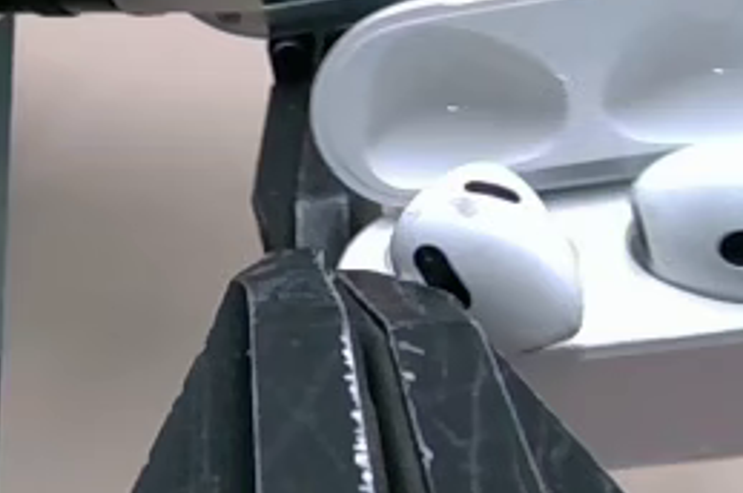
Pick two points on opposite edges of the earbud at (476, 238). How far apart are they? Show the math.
Physical size ≈ 2.0 cm
Endpoints: (418, 196), (580, 314)
Size in pixels = √((580 − 418)² + (314 − 196)²) = 200 px
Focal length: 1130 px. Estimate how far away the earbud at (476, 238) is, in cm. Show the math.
Distance from the camera = focal length × physical size ÷ size in pixels = 1130 × 2.0 ÷ 200 = 11.3 cm
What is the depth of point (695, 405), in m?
0.12
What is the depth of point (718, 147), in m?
0.11
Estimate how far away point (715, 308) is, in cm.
10.9
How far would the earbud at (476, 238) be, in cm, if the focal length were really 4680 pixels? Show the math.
Distance from the camera = focal length × physical size ÷ size in pixels = 4680 × 2.0 ÷ 200 = 46.8 cm
